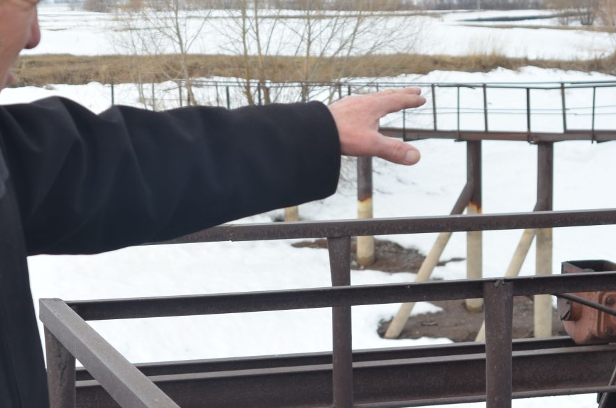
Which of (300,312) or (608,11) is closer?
(300,312)

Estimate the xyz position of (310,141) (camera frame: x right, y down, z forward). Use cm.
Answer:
(0, -9, 173)

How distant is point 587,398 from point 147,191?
1163cm

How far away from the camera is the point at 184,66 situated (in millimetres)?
21580

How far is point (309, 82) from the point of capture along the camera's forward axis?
2099cm

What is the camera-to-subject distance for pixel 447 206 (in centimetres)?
2136

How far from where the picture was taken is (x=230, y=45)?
71.6 ft

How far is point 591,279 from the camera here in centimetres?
263

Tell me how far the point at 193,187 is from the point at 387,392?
2.33 metres

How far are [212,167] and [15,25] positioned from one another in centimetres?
57

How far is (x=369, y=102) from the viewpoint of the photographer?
5.92ft

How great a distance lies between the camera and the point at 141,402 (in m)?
1.29

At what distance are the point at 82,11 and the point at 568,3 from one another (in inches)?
953

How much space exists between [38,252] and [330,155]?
0.46 m

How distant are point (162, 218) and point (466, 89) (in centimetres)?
2626

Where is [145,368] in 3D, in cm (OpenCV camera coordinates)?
(-47, 48, 332)

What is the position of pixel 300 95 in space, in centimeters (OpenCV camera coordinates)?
(-14, -204, 2156)

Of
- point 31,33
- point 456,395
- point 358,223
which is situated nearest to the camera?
point 31,33

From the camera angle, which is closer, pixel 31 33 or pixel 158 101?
pixel 31 33

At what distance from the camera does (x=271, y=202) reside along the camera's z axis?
1.72 m

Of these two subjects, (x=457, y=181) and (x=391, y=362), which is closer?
(x=391, y=362)

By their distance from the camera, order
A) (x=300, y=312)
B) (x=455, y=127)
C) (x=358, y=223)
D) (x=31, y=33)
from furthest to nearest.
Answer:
(x=455, y=127) > (x=300, y=312) > (x=358, y=223) > (x=31, y=33)

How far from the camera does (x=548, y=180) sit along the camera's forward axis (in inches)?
630
